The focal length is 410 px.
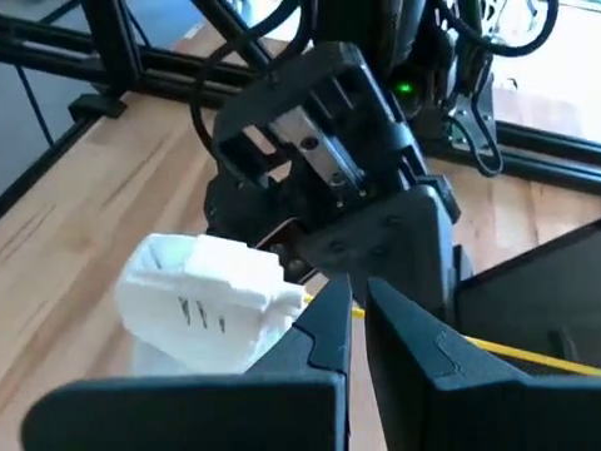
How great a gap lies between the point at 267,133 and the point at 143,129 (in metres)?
0.37

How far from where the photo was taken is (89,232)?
1.212 feet

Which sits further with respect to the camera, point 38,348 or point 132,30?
point 132,30

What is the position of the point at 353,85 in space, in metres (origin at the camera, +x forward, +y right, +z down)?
(0.128, 0.017, -0.044)

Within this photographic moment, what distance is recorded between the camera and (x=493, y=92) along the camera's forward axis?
529 mm

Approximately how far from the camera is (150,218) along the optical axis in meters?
0.38

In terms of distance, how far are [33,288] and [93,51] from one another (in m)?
0.33

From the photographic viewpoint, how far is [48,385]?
0.946ft

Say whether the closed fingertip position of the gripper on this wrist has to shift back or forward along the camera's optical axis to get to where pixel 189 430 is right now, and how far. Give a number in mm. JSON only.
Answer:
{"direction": "back", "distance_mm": 73}

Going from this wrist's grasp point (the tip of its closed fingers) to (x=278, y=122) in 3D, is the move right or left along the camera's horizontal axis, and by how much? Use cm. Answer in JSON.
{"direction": "left", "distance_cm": 2.5}

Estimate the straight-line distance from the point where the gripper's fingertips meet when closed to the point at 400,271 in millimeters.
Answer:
43

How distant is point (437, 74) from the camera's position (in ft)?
0.79

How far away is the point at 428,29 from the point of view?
0.22 m

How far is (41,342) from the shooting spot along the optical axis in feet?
1.01

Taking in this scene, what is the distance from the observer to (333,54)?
0.12 metres

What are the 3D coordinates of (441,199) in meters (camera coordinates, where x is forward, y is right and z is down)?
(0.155, 0.055, -0.010)

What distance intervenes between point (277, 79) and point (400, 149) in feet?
0.17

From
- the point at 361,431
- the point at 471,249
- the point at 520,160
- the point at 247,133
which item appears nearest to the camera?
the point at 247,133

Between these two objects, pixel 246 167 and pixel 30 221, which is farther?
pixel 30 221

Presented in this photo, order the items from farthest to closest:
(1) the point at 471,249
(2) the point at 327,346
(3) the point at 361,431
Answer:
(1) the point at 471,249
(3) the point at 361,431
(2) the point at 327,346

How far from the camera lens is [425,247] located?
0.467 feet

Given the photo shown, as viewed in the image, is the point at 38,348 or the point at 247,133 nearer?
the point at 247,133

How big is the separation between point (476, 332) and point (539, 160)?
0.38 meters

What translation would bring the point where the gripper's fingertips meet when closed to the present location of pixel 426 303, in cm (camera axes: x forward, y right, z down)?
(3.2, 2.6, 0.9)

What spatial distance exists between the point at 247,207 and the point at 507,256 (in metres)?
0.29

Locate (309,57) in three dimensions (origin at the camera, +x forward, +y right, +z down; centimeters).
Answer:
(12.6, 0.3, -5.2)
